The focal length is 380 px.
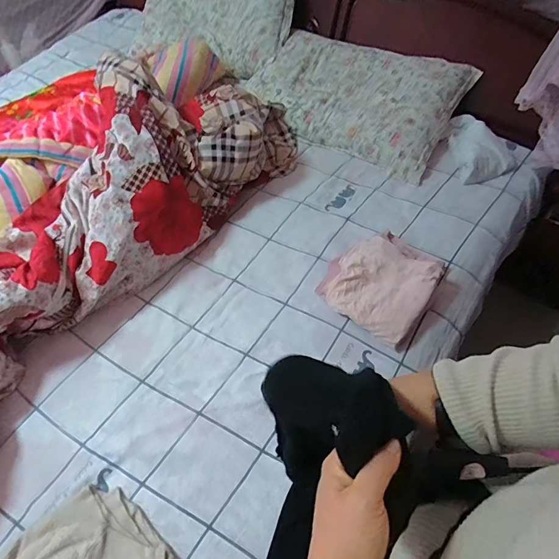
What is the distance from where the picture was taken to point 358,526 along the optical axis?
0.26 meters

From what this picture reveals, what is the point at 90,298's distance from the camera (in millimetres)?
849

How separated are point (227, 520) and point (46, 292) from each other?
0.56 meters

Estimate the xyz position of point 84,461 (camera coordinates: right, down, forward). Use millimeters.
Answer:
(-375, 350, 729)

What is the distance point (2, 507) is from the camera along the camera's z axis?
692 mm

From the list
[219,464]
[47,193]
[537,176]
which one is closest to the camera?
[219,464]

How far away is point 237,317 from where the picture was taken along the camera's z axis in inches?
35.83

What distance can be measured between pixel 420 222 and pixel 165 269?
2.329 feet

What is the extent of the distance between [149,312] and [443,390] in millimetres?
736

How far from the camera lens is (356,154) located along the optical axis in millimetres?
1212

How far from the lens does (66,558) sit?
61.1cm

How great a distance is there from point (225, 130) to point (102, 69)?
0.35 meters

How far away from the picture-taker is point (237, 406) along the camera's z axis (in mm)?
788

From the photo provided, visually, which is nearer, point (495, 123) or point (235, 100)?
point (235, 100)

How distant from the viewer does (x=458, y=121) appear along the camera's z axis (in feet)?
4.10

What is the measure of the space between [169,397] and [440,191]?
0.92 m

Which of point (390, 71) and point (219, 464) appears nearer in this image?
point (219, 464)

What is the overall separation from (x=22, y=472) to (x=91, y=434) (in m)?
0.14

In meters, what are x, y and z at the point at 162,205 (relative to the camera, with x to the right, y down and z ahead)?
(-0.276, -0.175, 0.895)

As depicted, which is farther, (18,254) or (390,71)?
(390,71)

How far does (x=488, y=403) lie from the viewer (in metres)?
0.34

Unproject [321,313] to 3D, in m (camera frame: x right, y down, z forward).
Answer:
(0.100, 0.081, 0.910)

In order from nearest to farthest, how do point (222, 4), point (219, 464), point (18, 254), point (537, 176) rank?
1. point (219, 464)
2. point (18, 254)
3. point (537, 176)
4. point (222, 4)
